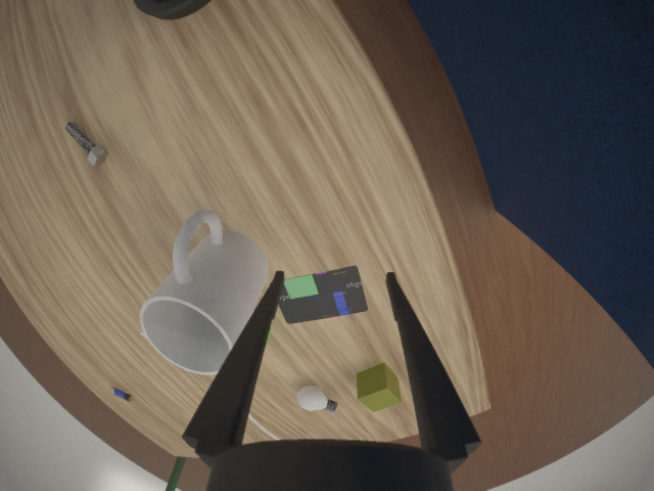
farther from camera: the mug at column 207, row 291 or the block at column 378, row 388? The block.
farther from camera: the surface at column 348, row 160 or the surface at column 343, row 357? The surface at column 343, row 357.
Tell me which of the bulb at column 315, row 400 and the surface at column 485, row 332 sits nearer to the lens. The bulb at column 315, row 400.
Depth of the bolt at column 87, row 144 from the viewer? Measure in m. 0.201 m.
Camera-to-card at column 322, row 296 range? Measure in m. 0.273 m.
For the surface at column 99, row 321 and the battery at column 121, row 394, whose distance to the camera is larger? The battery at column 121, row 394.
